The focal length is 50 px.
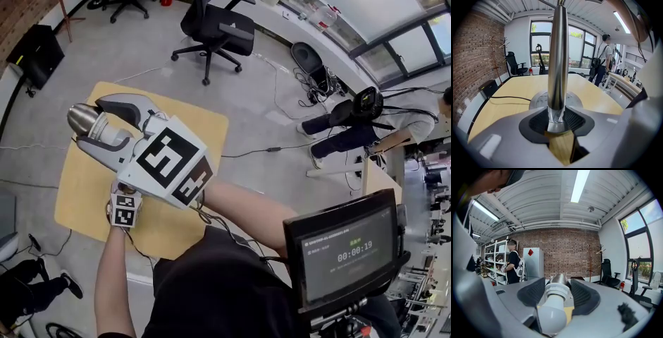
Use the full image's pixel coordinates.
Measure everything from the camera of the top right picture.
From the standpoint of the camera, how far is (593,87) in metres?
0.266

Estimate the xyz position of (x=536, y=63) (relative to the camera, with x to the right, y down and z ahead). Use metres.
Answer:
(-0.985, -0.924, 2.217)

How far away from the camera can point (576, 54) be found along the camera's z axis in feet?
7.589

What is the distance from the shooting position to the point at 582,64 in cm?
265.9

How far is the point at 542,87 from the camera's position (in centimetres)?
25.1

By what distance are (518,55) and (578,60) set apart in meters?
2.934

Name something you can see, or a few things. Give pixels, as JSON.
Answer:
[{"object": "polished steel lamp pole", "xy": [558, 59]}, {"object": "brick wall", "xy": [475, 59]}]

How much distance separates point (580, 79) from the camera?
361 mm

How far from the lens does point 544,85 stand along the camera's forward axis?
27.4cm

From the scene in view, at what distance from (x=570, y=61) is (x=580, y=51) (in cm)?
86.0

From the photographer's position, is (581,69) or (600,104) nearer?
(600,104)

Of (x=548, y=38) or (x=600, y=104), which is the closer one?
(x=600, y=104)

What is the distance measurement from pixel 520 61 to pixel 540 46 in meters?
1.378

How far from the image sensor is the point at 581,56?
2.406m

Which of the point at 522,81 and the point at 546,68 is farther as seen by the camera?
the point at 546,68

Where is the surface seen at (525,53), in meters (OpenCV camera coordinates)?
(-1.249, -1.174, 1.597)

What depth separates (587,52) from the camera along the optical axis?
2313 millimetres

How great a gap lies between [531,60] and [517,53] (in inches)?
26.33
